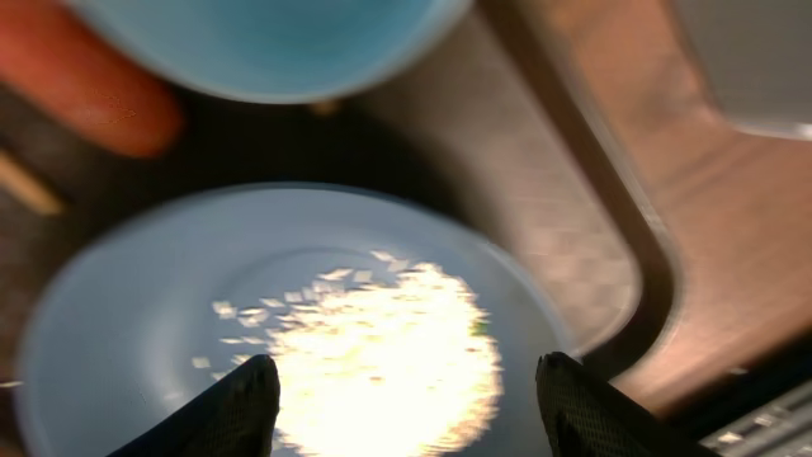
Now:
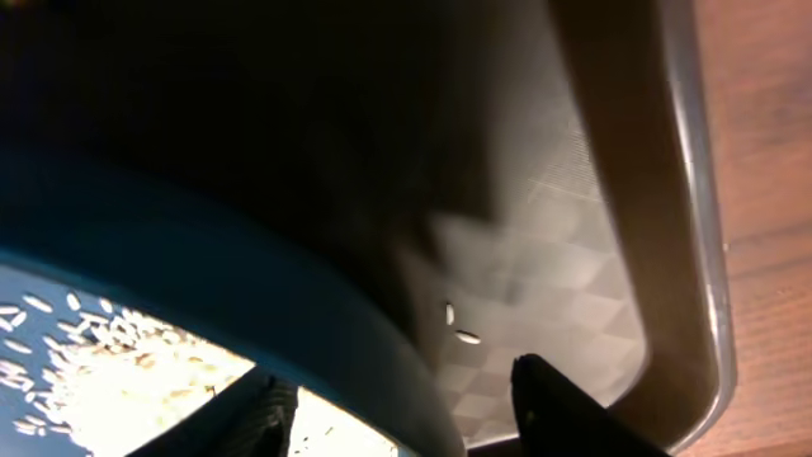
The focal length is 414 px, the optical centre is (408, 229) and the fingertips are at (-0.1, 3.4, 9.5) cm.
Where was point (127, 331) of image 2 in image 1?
[318, 312]
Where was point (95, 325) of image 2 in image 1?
[300, 311]
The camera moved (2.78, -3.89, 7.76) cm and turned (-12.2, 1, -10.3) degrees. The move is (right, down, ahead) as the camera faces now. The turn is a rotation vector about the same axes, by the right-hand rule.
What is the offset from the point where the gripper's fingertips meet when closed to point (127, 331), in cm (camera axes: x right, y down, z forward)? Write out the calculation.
Same point in image 1: (318, 312)
Lens distortion: small
Corrected for the turn = (318, 312) rotated by (12.2, -1, 10.3) degrees = (306, 206)
Parallax in x = 306 - 127 = 179 px
Pixels from centre = 306 - 408 = -102 px
Depth = (focal length * move right - pixels from centre * move ahead) / parallax = (414 * 2.78 - (-102) * 7.76) / 179 = (1150.92 - (-791.52)) / 179 = 1942.44 / 179 = 10.9 cm
Right of the camera = (x - centre x) * depth / focal length = (127 - 408) * 10.9 / 414 = -7.4 cm
Down from the camera = (y - centre y) * depth / focal length = (331 - 229) * 10.9 / 414 = 2.7 cm
Offset = (right, down, depth) - fingertips = (-7.4, 2.7, 10.9) - (-0.1, 3.4, 9.5) = (-7.3, -0.7, 1.4) cm
Between the fingers? no
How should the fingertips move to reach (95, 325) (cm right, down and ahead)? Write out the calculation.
Same point in image 1: (300, 311)
Lens distortion: small
Corrected for the turn = (300, 311) rotated by (12.2, -1, 10.3) degrees = (289, 201)
Parallax in x = 289 - 95 = 194 px
Pixels from centre = 289 - 408 = -119 px
Depth = (focal length * move right - pixels from centre * move ahead) / parallax = (414 * 2.78 - (-119) * 7.76) / 194 = (1150.92 - (-923.44)) / 194 = 2074.36 / 194 = 10.7 cm
Right of the camera = (x - centre x) * depth / focal length = (95 - 408) * 10.7 / 414 = -8.1 cm
Down from the camera = (y - centre y) * depth / focal length = (325 - 229) * 10.7 / 414 = 2.5 cm
Offset = (right, down, depth) - fingertips = (-8.1, 2.5, 10.7) - (-0.1, 3.4, 9.5) = (-8.0, -0.9, 1.2) cm
Between the fingers? no
